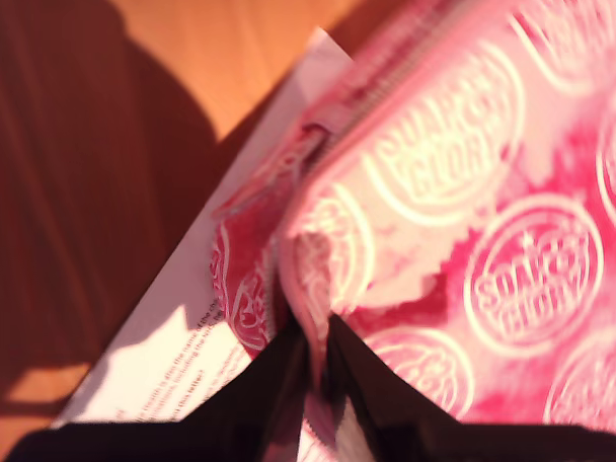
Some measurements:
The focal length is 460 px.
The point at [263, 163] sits 19.5 centimeters from the camera.
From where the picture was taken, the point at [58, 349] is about 17.5 centimeters away.
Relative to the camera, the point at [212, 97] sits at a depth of 18.1 centimeters.
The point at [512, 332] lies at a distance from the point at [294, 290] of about 7.7 centimeters.
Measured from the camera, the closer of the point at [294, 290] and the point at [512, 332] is the point at [294, 290].
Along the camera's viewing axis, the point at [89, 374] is 18.2 centimeters out.
